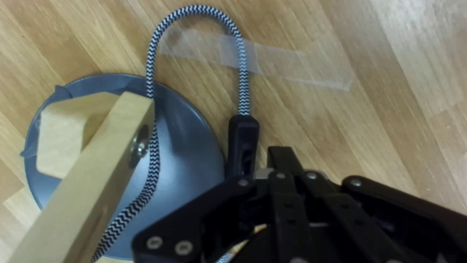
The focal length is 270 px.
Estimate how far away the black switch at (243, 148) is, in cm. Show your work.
True size: about 1.9 cm
Opposite edges: (228, 147), (256, 149)
Size in pixels = sqrt((256 - 228)^2 + (149 - 147)^2) = 28 px
Distance = focal length * true size / size in pixels = 270 * 1.9 / 28 = 18.3 cm
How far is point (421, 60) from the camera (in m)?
0.174
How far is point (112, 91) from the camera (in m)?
0.177
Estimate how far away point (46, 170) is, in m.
0.107
